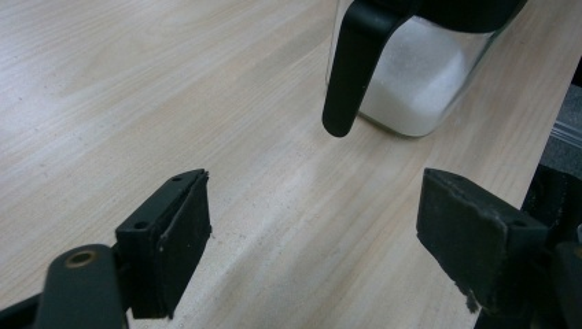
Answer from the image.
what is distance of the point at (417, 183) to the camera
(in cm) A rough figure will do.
About 15 centimeters.
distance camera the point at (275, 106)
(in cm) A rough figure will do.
About 18 centimeters.
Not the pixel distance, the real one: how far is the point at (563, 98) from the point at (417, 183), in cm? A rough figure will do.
About 13 centimeters.
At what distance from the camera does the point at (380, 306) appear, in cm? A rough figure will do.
About 12 centimeters.
